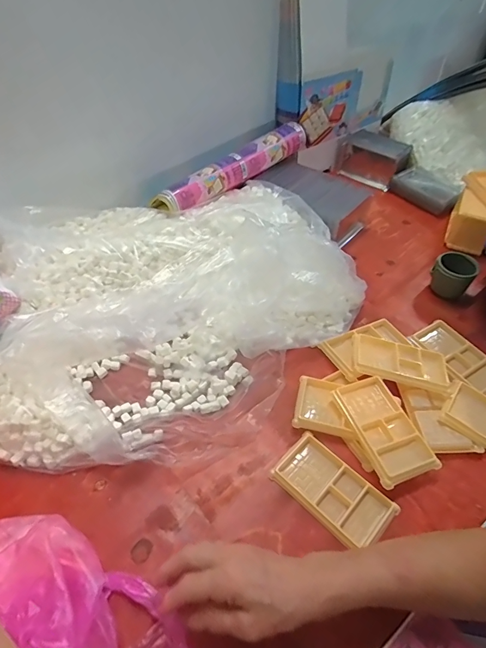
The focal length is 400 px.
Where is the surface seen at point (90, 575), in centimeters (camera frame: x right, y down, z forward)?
(-14.2, 23.4, 36.9)

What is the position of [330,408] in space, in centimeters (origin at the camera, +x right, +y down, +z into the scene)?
(12.1, 11.7, 54.7)

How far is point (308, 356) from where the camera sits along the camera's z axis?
61.1 cm

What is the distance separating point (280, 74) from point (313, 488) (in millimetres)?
799

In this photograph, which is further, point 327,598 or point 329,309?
point 329,309

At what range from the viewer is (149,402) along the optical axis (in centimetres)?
54.6

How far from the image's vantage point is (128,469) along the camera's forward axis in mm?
490

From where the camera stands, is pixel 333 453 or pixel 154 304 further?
pixel 154 304

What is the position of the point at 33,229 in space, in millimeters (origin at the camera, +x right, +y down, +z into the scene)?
(-327, -148, 620)

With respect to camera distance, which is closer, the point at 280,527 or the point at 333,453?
the point at 280,527

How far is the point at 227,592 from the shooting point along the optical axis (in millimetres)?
327

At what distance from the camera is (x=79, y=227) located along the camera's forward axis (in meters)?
0.710

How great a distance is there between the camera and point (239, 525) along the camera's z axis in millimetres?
454

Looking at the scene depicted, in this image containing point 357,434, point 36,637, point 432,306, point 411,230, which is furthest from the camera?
point 411,230

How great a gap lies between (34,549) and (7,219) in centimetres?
47.9

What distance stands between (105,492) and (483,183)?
864 millimetres

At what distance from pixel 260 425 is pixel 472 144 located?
2.685 feet

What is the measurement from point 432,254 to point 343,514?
54.7cm

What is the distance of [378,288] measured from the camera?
71.5cm

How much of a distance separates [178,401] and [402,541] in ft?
1.021

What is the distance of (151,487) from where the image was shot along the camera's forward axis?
480mm

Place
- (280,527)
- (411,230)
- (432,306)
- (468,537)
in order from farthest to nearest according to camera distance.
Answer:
(411,230), (432,306), (280,527), (468,537)

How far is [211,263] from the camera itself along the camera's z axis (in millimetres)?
651
